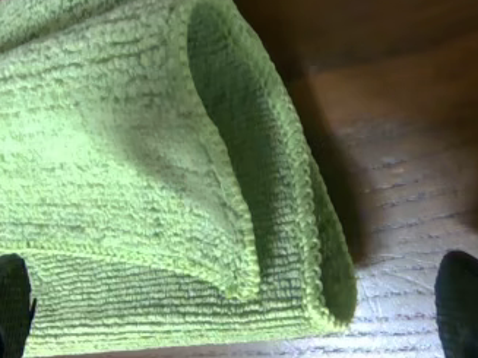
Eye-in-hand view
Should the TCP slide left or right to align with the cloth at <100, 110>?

Left.

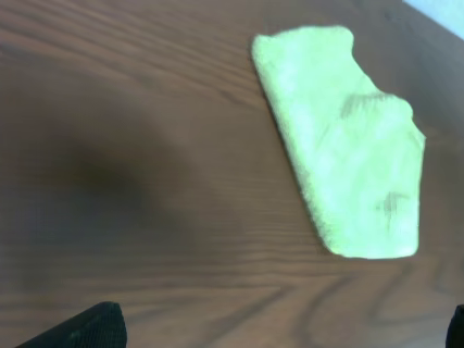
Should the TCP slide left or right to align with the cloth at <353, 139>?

Right.

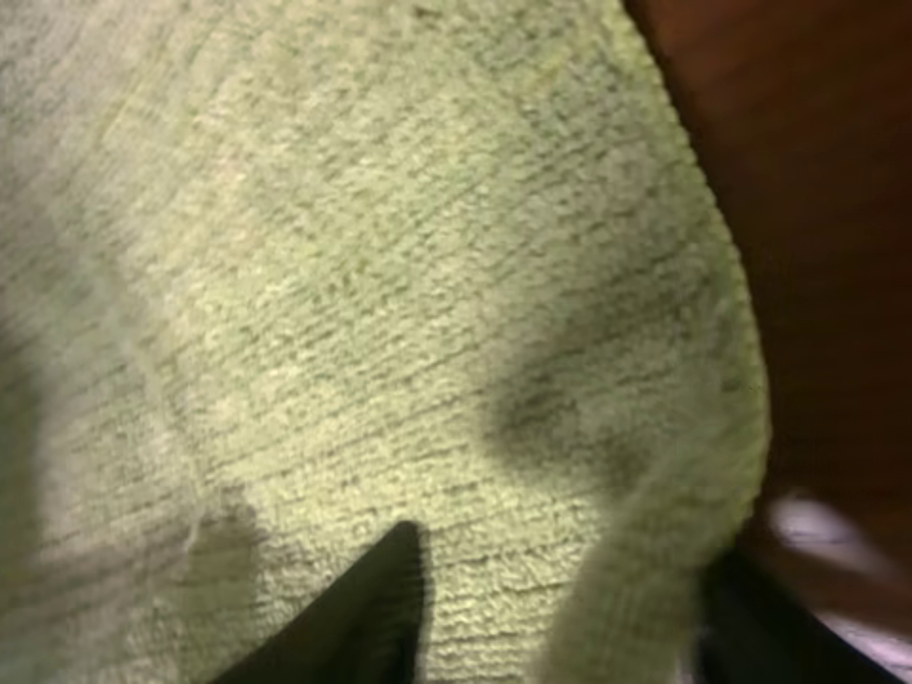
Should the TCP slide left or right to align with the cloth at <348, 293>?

Left.

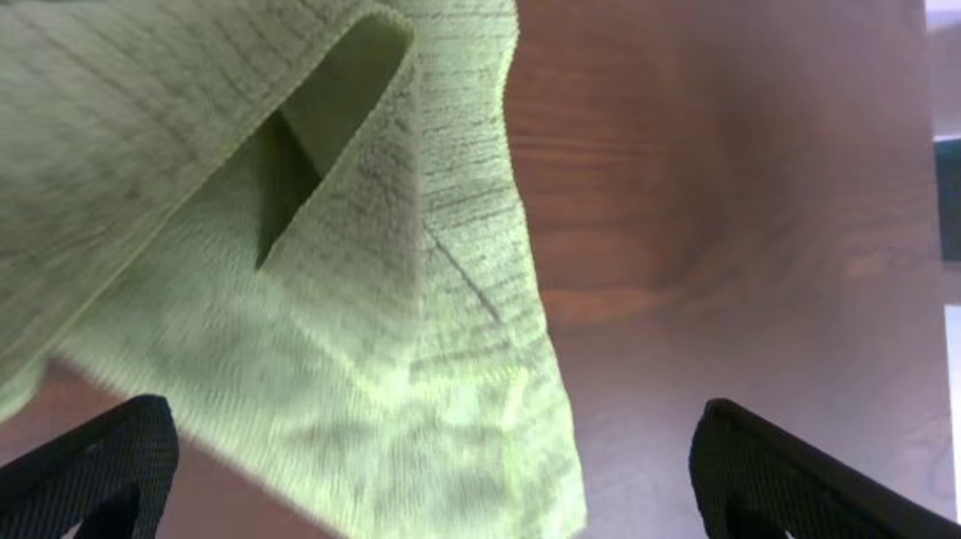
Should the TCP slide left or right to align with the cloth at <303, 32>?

Left.

